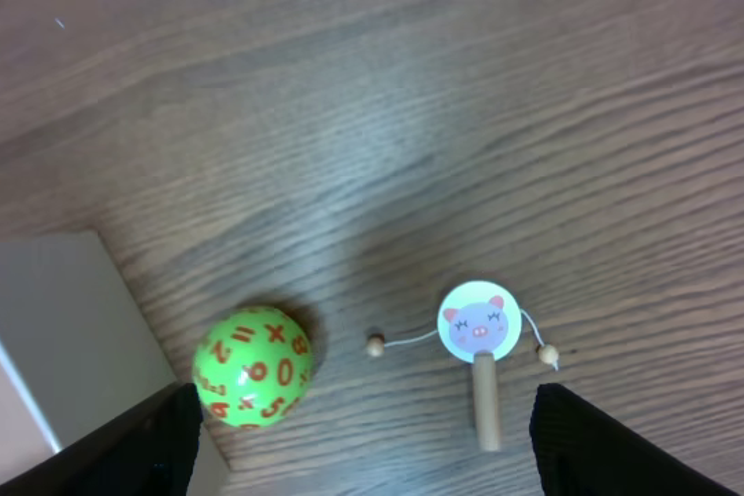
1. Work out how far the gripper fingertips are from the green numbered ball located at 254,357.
About 14.3 cm.
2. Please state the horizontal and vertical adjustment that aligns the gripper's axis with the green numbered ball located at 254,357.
Left: 5.3 cm; down: 7.4 cm.
